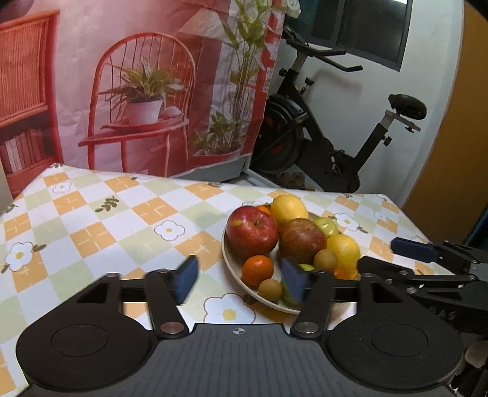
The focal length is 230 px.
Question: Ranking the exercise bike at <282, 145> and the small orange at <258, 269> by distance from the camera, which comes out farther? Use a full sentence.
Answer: Between the exercise bike at <282, 145> and the small orange at <258, 269>, the one lying at greater depth is the exercise bike.

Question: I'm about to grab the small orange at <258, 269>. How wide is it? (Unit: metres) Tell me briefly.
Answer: Edge to edge, the small orange at <258, 269> spans 0.040 metres.

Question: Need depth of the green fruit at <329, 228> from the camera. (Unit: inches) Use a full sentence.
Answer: The range from the camera to the green fruit at <329, 228> is 12.3 inches.

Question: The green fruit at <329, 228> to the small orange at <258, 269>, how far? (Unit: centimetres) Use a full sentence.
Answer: In the real scene, the green fruit at <329, 228> and the small orange at <258, 269> are separated by 13.6 centimetres, point to point.

